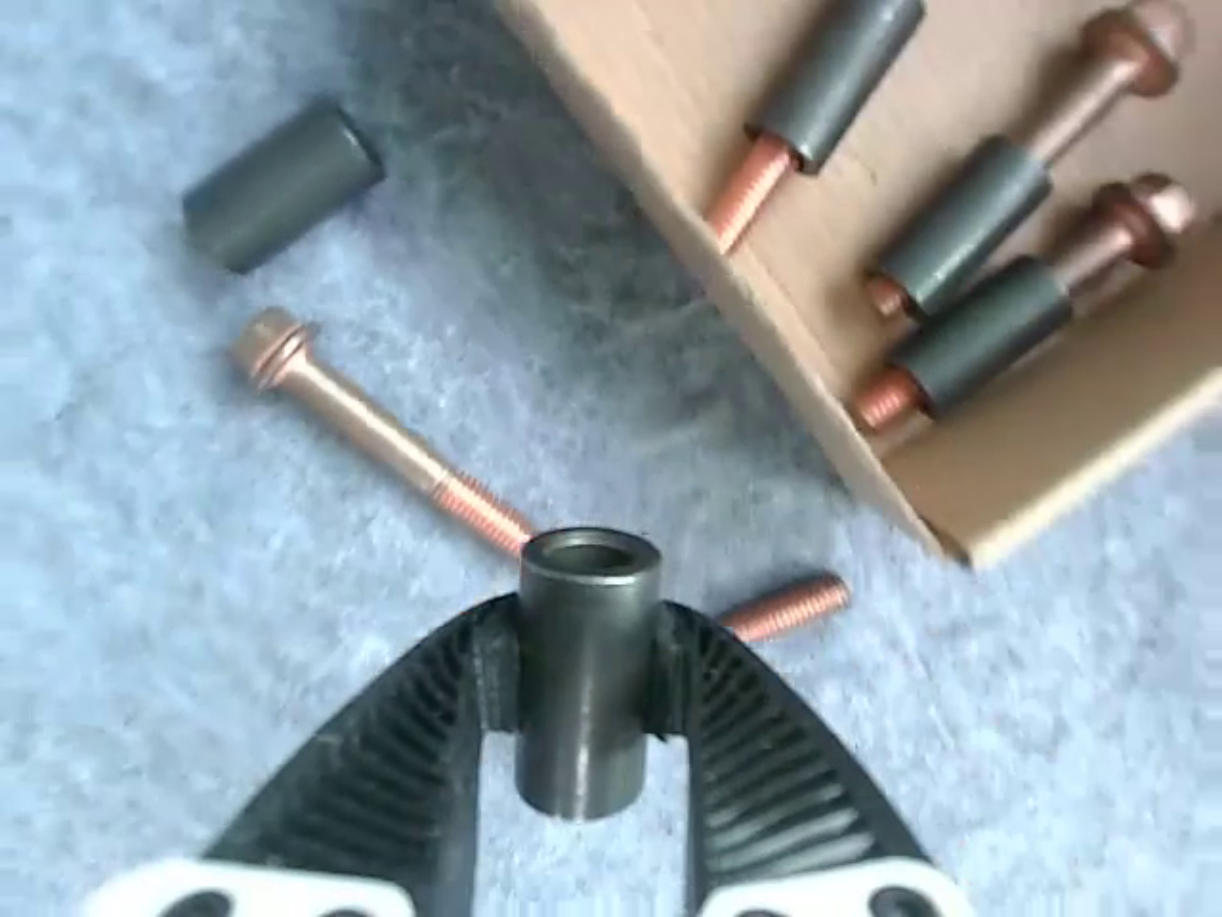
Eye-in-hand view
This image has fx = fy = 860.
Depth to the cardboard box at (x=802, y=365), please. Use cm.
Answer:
approx. 13.9 cm
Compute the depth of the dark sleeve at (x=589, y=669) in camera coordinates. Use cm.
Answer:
approx. 11.0 cm
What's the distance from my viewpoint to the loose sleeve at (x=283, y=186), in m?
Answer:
approx. 0.159 m
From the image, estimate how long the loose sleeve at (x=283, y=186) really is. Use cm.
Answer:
approx. 3.8 cm
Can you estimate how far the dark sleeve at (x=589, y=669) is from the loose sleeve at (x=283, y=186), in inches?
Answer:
approx. 4.3 in
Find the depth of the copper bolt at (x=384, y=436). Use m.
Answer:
approx. 0.176 m
